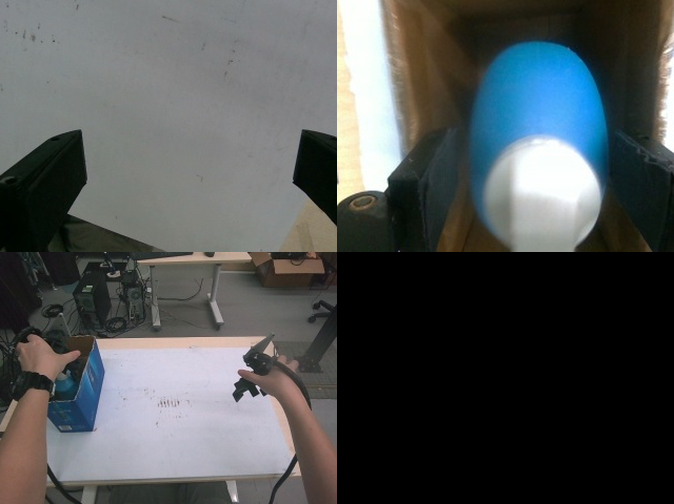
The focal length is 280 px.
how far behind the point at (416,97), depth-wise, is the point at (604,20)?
It's 2.0 inches deeper.
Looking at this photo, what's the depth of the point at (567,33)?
Roughly 9.7 inches.
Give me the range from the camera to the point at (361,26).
The depth is 10.6 inches.
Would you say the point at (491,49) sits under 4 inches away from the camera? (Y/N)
N
